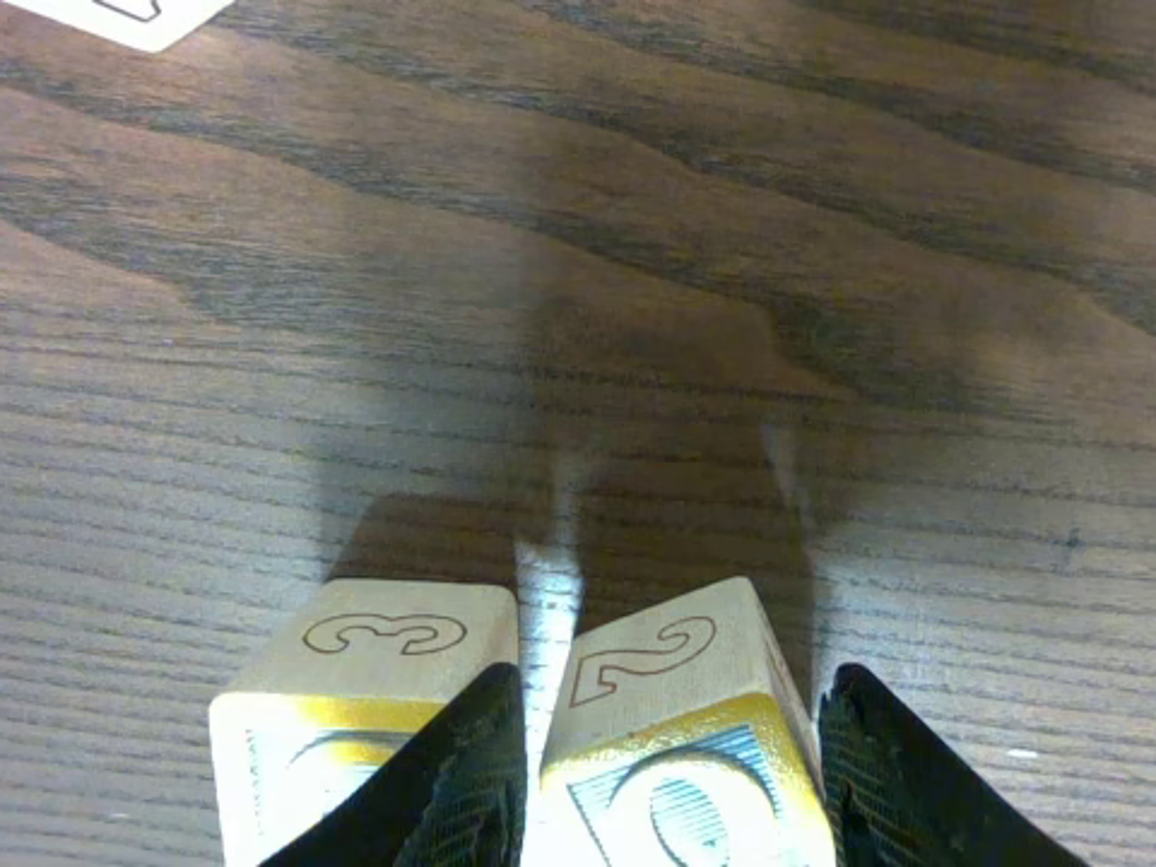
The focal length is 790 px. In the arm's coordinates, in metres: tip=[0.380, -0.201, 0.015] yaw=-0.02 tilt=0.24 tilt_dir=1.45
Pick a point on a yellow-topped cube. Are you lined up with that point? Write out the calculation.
Yellow-topped cube: at (675, 723)
Where the gripper would land: (659, 711)
Offset right in the image ≈ 0.002 m
Offset up in the image ≈ 0.003 m
Image right, in the arm's axes = (cos(yaw), sin(yaw)) = (cos(-0.02), sin(-0.02)) = (1.000, -0.020)
Image up, in the arm's axes = (-sin(yaw), cos(yaw)) = (0.020, 1.000)
Move = offset right × image right + offset up × image up = 0.002 × (1.000, -0.020) + 0.003 × (0.020, 1.000) = (0.002, 0.003) m
New position = tip + move = (0.380, -0.201) + (0.002, 0.003) = (0.382, -0.198) m
Length of the move = √(0.002² + 0.003²) = 0.004 m
Lined up (within 0.02 m)? 0.004 < 0.02, so yes
